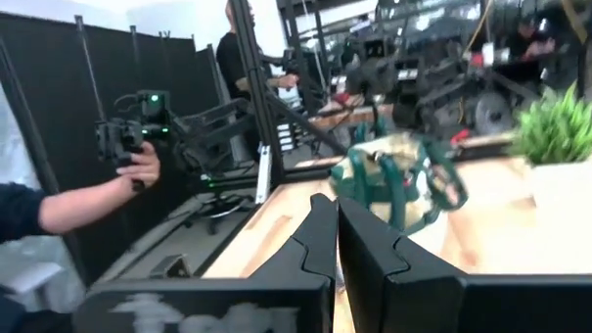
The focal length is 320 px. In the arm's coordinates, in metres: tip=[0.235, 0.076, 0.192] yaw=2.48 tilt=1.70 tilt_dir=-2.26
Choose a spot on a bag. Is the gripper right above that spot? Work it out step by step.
Bag: at (397, 188)
Spot straight below the gripper: below the image
Offset right in the image ≈ 0.053 m
Offset up in the image ≈ 0.171 m
Image right, in the arm's axes = (cos(yaw), sin(yaw)) = (cos(2.48), sin(2.48)) = (-0.789, 0.614)
Image up, in the arm's axes = (-sin(yaw), cos(yaw)) = (-0.614, -0.789)
Move = offset right × image right + offset up × image up = 0.053 × (-0.789, 0.614) + 0.171 × (-0.614, -0.789) = (-0.147, -0.102) m
New position = tip + move = (0.235, 0.076) + (-0.147, -0.102) = (0.088, -0.026) m
Length of the move = √((-0.147)² + (-0.102)²) = 0.179 m
Lined up (within 0.02 m)? 0.179 ≥ 0.02, so no
